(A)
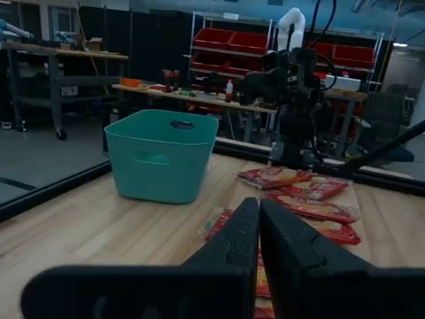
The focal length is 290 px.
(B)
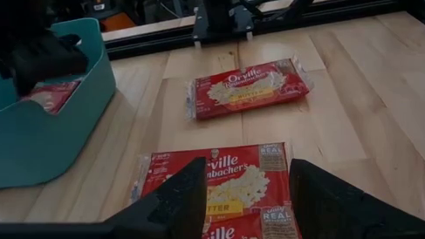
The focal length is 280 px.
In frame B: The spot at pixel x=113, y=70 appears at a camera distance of 0.59 m.
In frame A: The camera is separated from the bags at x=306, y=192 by 0.60 m.
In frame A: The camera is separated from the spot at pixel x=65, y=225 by 0.42 m.
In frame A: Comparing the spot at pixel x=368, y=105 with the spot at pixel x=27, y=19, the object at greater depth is the spot at pixel x=27, y=19.
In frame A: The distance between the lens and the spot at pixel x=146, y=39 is 4.32 m.
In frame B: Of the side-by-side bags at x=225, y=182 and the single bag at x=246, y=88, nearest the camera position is the side-by-side bags.
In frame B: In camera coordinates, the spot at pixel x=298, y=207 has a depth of 0.09 m.
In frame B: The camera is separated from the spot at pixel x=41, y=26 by 0.27 m.
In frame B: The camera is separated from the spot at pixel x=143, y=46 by 0.61 m.
